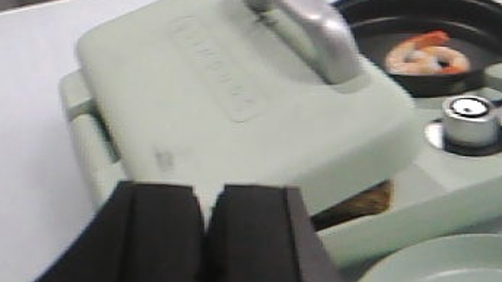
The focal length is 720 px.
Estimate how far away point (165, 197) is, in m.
0.11
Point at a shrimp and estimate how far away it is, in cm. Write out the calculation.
Position in the image: (421, 53)
Endpoints: (388, 52), (461, 52)
Size in pixels = 461 - 388 = 73 px
Real size ≈ 5.5 cm
Depth = focal length · real size / size in pixels = 720 · 5.5 / 73 = 54.2 cm
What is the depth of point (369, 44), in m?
0.61
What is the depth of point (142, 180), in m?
0.40
